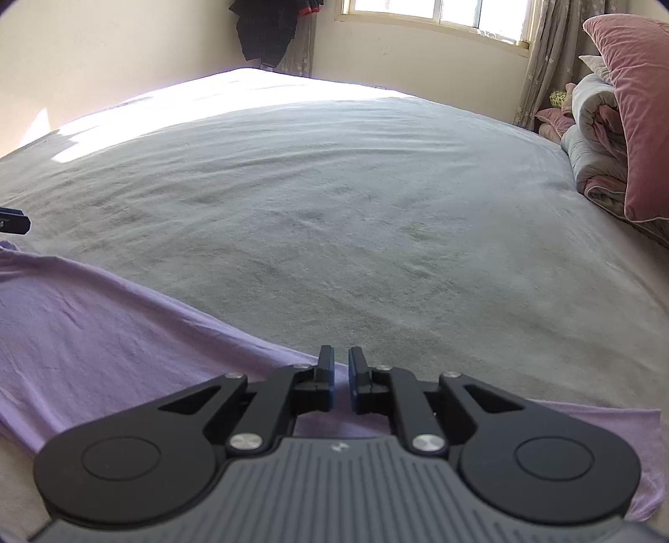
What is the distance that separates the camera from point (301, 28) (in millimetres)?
1799

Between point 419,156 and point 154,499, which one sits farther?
point 419,156

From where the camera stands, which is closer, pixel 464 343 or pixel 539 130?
pixel 464 343

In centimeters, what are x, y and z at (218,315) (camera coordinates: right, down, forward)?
(-7.8, 2.5, 19.4)

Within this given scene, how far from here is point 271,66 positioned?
1.818 meters

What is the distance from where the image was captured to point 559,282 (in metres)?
0.251

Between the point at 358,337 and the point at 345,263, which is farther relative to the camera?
the point at 345,263

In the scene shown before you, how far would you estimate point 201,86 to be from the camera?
0.944m

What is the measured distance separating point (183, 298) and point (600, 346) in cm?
33.8

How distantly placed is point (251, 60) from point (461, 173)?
2.151 meters

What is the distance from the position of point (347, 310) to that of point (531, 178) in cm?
48.8

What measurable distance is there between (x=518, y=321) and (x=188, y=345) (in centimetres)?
23.5

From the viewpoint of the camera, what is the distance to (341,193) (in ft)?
1.098

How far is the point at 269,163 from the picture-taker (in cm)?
38.3

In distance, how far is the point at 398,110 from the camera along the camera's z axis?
29.33 inches

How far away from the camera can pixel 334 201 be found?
32.0cm

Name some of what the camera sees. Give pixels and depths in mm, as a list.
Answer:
- grey bed (356, 208): 313 mm

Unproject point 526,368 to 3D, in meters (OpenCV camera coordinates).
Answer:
(0.130, 0.062, 0.178)
